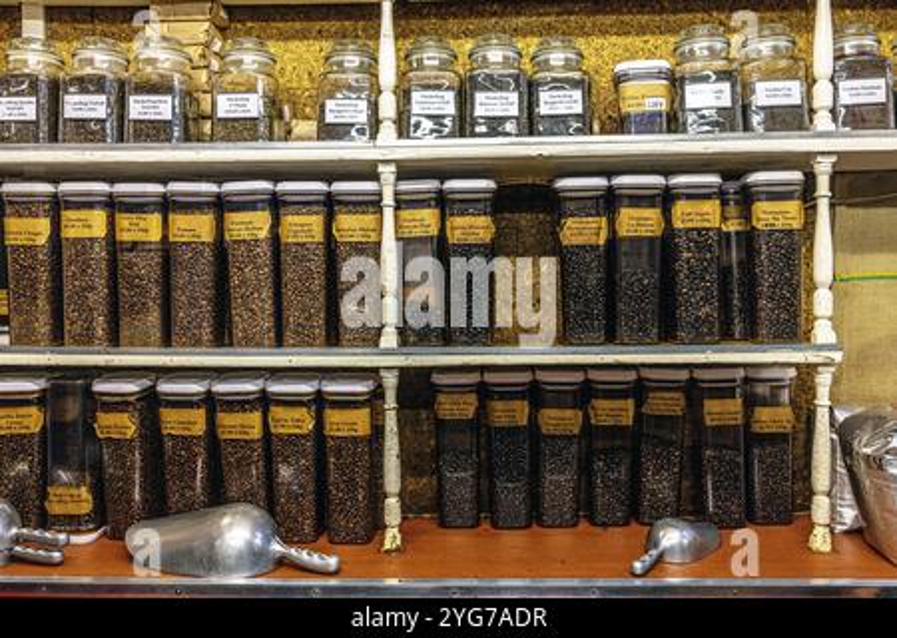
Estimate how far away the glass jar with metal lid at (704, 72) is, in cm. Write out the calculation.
Edges: (703, 24), (710, 133)
Actual span ≈ 21.5 cm
Span in pixels = √((710 − 703)² + (133 − 24)²) = 109 px
Focal length ≈ 810 px
Depth = focal length × actual span ÷ span in pixels = 810 × 21.5 ÷ 109 = 159.8 cm
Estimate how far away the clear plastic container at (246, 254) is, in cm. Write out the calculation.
Edges: (247, 181), (251, 347)
Actual span ≈ 33.5 cm
Span in pixels = √((251 − 247)² + (347 − 181)²) = 166 px
Depth = focal length × actual span ÷ span in pixels = 810 × 33.5 ÷ 166 = 163.5 cm
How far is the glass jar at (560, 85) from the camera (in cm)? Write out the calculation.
Edges: (559, 36), (561, 135)
Actual span ≈ 19.9 cm
Span in pixels = √((561 − 559)² + (135 − 36)²) = 99 px
Depth = focal length × actual span ÷ span in pixels = 810 × 19.9 ÷ 99 = 162.8 cm
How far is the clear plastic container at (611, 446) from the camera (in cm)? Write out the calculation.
Edges: (612, 367), (609, 526)
Actual span ≈ 33.5 cm
Span in pixels = √((612 − 609)² + (526 − 367)²) = 159 px
Depth = focal length × actual span ÷ span in pixels = 810 × 33.5 ÷ 159 = 170.7 cm
